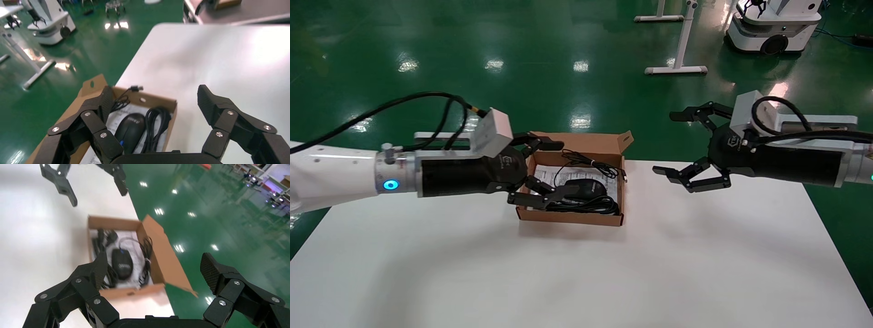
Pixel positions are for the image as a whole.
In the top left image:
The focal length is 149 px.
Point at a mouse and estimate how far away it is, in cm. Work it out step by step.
Location: (131, 127)
Edge pixels: (119, 125), (141, 138)
Span in pixels = √((141 − 119)² + (138 − 125)²) = 26 px
Actual span ≈ 5.7 cm
Depth = focal length × actual span / span in pixels = 149 × 5.7 / 26 = 32.7 cm
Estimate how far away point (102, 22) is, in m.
2.316
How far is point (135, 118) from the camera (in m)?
0.348
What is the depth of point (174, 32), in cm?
62.0
